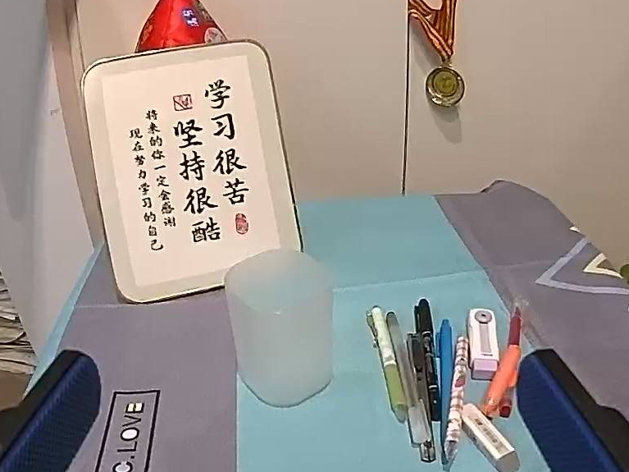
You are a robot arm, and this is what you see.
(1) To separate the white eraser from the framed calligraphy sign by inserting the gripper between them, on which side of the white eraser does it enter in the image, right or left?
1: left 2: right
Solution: 1
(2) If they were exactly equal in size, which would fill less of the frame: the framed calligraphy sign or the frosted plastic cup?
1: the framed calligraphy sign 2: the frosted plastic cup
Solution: 1
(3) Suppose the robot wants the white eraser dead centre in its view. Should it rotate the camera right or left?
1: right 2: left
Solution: 1
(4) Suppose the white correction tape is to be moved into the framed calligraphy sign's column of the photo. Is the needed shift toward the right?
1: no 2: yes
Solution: 1
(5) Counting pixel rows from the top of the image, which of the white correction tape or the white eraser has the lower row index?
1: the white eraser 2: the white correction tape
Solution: 2
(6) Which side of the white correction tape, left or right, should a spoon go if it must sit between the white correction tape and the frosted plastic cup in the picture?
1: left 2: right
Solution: 1
